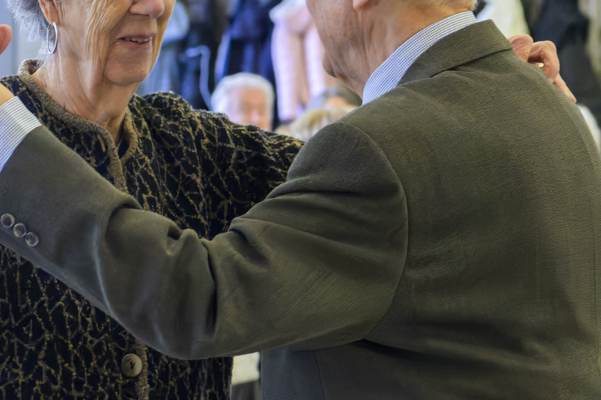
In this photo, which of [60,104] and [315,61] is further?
[315,61]

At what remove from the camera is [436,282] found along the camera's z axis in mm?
1408

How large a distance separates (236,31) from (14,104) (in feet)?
27.3

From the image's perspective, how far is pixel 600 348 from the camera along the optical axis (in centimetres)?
157

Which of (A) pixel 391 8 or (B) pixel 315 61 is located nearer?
(A) pixel 391 8

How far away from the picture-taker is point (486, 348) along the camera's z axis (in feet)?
4.76

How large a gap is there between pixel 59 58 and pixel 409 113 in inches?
21.2

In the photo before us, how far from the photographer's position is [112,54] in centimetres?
172

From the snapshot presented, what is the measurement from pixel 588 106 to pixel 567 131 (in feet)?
24.4

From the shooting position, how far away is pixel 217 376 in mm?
1841

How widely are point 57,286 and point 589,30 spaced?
775cm

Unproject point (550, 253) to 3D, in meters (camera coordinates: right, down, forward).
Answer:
(0.26, 0.06, 1.47)

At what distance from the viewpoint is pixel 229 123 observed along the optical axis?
1.92 metres

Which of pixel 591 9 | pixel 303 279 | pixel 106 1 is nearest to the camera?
pixel 303 279

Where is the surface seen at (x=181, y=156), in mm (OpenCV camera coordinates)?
(-155, -57, 1838)

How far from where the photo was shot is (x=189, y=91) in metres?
10.0

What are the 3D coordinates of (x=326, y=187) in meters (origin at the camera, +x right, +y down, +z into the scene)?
(0.02, -0.01, 1.37)

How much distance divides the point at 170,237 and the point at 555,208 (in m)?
0.42

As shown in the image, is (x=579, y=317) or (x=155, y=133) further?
(x=155, y=133)

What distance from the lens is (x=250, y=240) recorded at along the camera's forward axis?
1.34 m

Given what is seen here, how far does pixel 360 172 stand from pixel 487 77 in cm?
23

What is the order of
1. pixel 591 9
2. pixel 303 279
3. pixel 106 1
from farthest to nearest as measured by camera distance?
pixel 591 9 → pixel 106 1 → pixel 303 279

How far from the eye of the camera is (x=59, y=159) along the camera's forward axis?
136 cm
